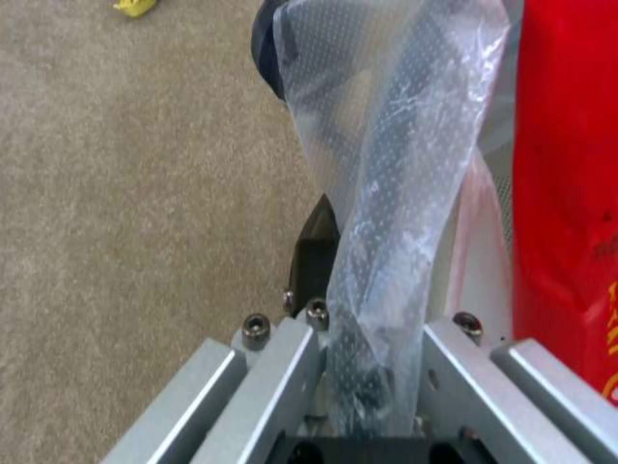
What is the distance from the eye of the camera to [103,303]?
36.3 cm

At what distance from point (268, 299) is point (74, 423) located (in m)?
0.223

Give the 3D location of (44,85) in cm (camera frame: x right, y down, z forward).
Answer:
(-38.5, -16.3, 45.1)

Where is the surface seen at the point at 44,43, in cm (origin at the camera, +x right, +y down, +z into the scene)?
(-40.3, -21.9, 47.4)

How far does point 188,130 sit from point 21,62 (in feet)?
0.878

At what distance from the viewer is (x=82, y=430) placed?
0.324 meters

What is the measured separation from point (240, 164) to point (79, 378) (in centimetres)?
26.4

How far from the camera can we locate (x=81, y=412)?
32.9 centimetres

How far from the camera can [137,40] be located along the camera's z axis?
1.604 feet

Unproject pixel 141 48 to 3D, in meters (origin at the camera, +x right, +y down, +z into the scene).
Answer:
(-0.260, -0.217, 0.484)

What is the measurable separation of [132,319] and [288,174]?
0.234m

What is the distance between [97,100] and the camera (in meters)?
0.448

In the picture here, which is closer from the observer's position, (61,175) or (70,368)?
(70,368)

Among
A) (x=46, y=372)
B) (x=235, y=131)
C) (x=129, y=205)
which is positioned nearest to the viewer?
(x=46, y=372)

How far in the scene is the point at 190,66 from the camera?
0.481 metres

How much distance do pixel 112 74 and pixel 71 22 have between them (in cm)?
11.3

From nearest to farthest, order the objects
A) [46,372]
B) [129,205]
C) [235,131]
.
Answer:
[46,372] → [129,205] → [235,131]

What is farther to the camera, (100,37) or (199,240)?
(100,37)

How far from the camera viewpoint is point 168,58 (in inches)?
19.01

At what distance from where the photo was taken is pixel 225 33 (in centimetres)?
50.7

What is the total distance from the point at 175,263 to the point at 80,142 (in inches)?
7.77

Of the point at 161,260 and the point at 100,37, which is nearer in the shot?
the point at 161,260

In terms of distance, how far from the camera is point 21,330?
0.349m
